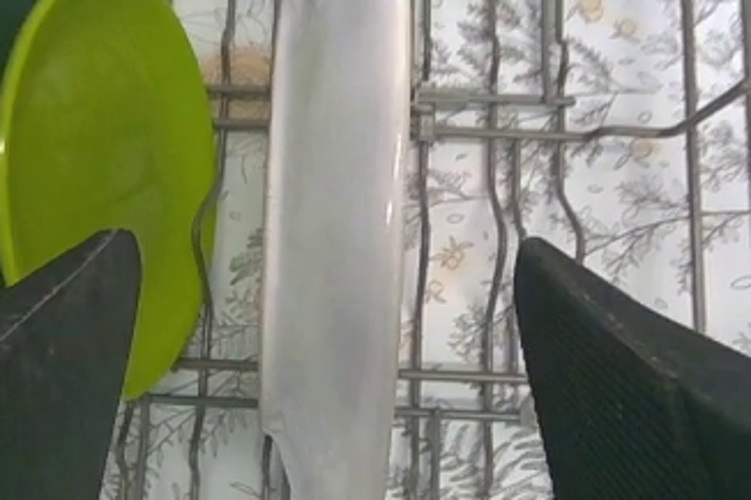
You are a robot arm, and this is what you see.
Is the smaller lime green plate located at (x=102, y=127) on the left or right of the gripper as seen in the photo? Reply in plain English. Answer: Left, judging by the image.
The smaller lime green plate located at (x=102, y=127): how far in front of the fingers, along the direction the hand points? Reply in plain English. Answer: 4.7 in or so.
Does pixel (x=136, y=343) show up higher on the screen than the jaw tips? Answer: No.
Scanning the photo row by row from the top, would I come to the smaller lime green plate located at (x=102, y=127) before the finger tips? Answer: Yes.
